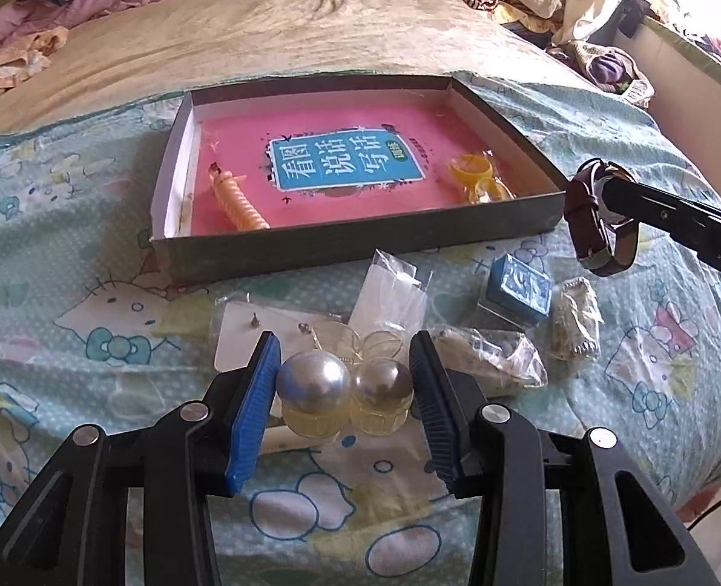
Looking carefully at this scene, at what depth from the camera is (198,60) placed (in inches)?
17.76

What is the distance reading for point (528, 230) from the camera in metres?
0.27

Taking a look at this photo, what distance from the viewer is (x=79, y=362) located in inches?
6.39

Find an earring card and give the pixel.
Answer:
(252, 327)

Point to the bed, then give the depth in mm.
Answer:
[283, 24], 592 mm

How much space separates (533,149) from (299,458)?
0.986 ft

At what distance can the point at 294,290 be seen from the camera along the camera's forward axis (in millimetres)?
218

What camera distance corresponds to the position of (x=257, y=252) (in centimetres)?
20.6

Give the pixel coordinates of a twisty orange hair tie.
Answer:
(237,197)

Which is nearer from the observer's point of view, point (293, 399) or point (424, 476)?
point (293, 399)

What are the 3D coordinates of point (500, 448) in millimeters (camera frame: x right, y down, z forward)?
(28, 32, 67)

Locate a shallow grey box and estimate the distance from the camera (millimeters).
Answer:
(343, 245), 220 millimeters

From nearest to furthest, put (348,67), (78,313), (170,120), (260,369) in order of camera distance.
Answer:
1. (260,369)
2. (78,313)
3. (170,120)
4. (348,67)

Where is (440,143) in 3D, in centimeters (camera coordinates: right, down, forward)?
(7.9, -14.2, 33.5)

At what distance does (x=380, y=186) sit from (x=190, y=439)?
25.3 centimetres

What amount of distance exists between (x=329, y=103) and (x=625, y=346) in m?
0.36

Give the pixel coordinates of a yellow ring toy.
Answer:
(470,169)

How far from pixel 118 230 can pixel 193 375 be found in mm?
139

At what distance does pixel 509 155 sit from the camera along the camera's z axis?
32.0 cm

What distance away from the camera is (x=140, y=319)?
0.637 feet

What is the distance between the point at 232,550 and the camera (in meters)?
0.14

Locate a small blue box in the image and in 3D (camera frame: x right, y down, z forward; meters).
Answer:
[519, 284], at (0.097, -0.003, 0.215)
